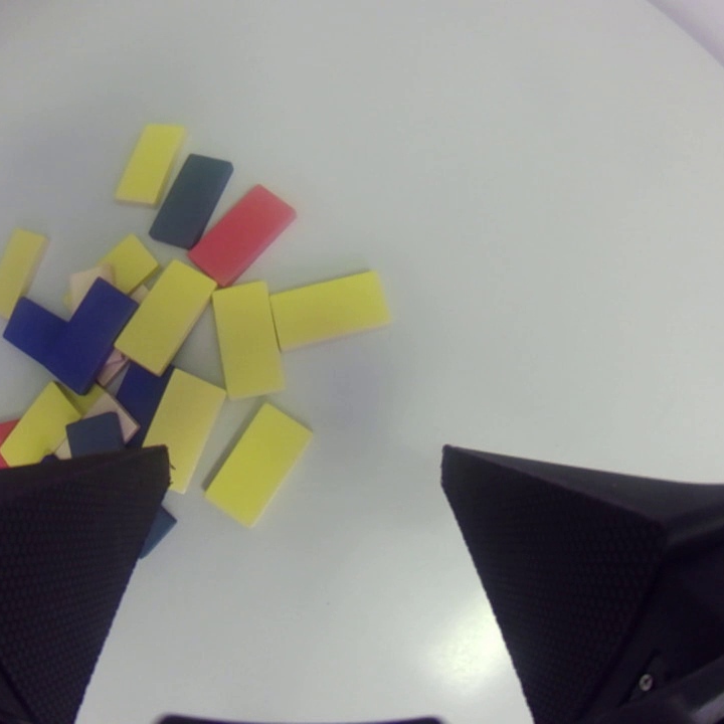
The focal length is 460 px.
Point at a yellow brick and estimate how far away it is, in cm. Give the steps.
Location: (255, 463)
Edge pixels: (233, 448), (282, 481)
Apparent span = √((282 - 233)² + (481 - 448)²) = 59 px
True span ≈ 2.1 cm
Distance from the camera = focal length · true span / apparent span = 460 · 2.1 / 59 = 16.4 cm
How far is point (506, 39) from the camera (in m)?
0.201
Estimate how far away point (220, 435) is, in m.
0.165
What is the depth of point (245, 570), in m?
0.155
